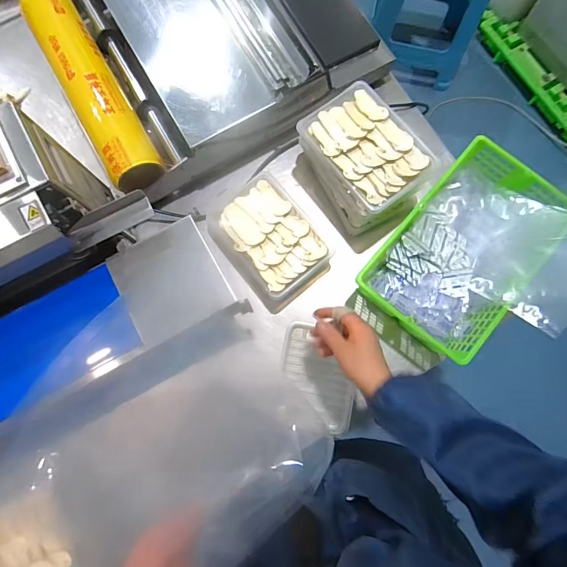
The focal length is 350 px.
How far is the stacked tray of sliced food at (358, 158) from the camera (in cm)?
61.3
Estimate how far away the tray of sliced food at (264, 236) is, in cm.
63.6
